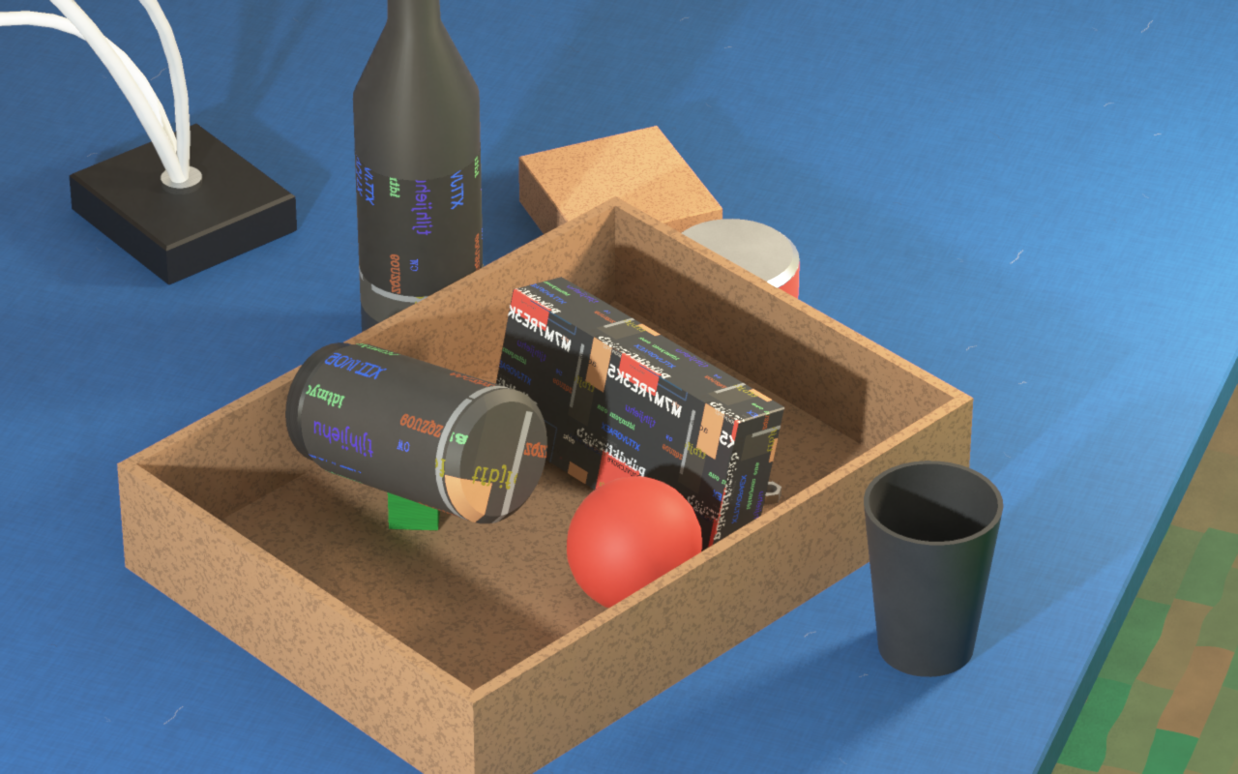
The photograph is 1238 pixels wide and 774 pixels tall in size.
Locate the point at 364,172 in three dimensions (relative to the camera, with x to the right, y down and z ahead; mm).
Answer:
(-153, -129, 2752)

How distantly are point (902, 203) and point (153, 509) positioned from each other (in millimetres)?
611

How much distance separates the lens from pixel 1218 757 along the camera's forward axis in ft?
11.937

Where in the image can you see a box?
(638, 405)

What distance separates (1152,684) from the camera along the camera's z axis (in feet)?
12.178

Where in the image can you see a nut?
(773,493)

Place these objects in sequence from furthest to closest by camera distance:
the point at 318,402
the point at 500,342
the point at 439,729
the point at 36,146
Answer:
1. the point at 36,146
2. the point at 500,342
3. the point at 318,402
4. the point at 439,729

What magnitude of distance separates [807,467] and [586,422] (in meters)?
0.141

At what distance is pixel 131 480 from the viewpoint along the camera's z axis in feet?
8.618

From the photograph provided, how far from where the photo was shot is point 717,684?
2.588 metres

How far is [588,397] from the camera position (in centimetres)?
270.2

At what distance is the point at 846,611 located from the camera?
2.641 metres

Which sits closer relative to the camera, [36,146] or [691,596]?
[691,596]

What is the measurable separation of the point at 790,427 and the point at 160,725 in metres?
0.455

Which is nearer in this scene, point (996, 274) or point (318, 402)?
point (318, 402)

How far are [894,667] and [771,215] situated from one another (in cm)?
46.7

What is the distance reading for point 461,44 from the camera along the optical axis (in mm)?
3147

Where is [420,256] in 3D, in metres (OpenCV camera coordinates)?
(-0.120, -0.079, 2.767)

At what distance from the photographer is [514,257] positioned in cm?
280.2
